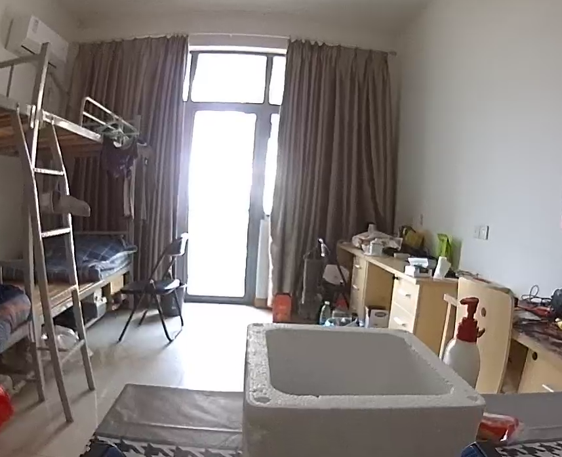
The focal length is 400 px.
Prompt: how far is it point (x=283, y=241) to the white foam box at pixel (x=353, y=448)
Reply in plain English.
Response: Around 12.0ft, point to point.

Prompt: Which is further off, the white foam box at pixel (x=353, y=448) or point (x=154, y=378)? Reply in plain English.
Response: Point (x=154, y=378) is more distant.

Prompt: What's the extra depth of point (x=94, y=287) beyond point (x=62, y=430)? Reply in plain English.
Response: Around 4.0ft deeper.

